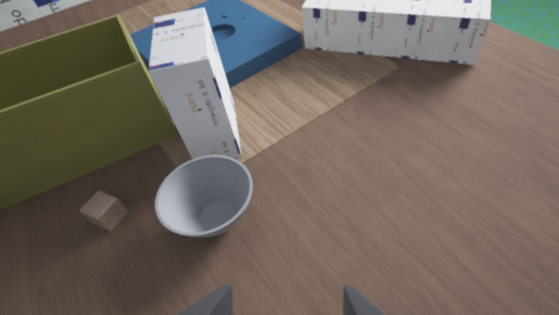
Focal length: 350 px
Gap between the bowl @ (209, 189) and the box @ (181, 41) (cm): 3.1
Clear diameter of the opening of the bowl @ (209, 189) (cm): 8.3
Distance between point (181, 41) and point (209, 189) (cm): 14.2
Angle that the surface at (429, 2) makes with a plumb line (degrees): 90
